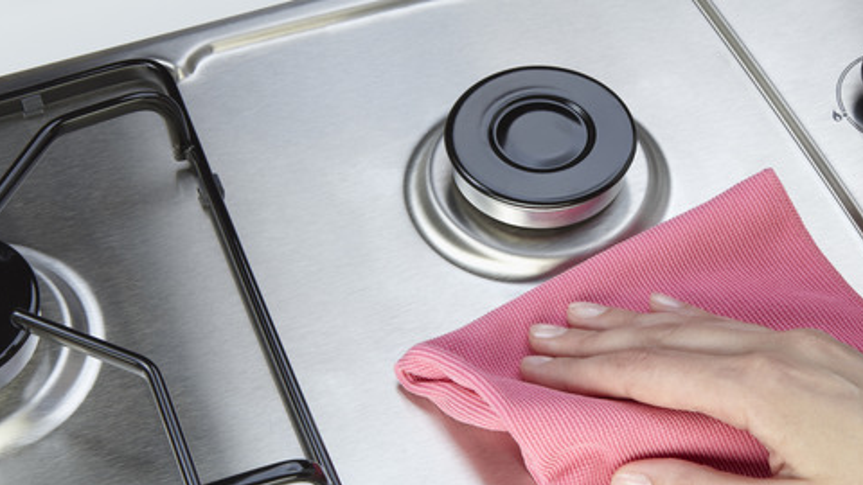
Jaw opening for the gas burner at (534,175) in centimetres? Just the number. Answer: 10.4
How much is the width of the black burner cap at (540,137) in centimetres? Just the number. Answer: 7.6
Range to the gas burner at (534,175) in centimetres? Just the number. Answer: 78.7
Depth reading at the black burner cap at (540,137) in centimetres? Just the number. Answer: 80.2
